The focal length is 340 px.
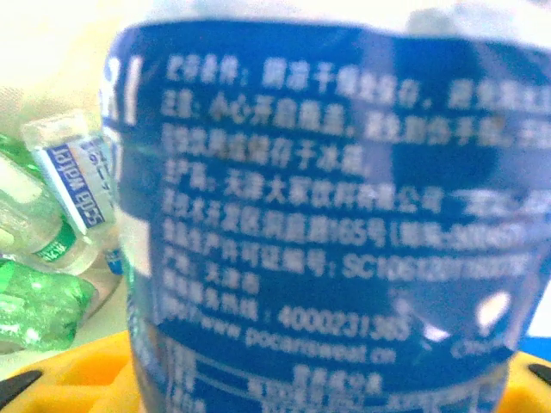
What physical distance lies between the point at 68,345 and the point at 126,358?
26.5 centimetres

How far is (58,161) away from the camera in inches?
10.88

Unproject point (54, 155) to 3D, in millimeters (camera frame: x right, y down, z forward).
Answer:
(-182, -42, 275)

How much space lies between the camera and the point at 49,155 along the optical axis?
27.4cm

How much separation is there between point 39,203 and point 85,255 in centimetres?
6.5

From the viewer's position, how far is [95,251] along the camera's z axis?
0.336m

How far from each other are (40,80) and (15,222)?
4.71 inches

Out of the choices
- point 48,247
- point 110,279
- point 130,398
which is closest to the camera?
point 130,398

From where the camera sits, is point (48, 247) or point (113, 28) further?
point (48, 247)

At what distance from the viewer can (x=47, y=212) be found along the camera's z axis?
1.014 ft

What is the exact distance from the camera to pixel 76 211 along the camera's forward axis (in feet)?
0.959

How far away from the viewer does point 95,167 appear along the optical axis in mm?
292

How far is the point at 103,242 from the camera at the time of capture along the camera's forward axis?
319 millimetres

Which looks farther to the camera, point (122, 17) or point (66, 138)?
point (66, 138)

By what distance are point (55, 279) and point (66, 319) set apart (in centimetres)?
3.4

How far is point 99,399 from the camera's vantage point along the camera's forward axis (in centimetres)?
5.6

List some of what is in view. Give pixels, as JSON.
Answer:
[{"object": "blue-labelled bottle", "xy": [328, 214]}]

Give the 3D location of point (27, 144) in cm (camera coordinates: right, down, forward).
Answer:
(-20.3, -5.0, 27.3)
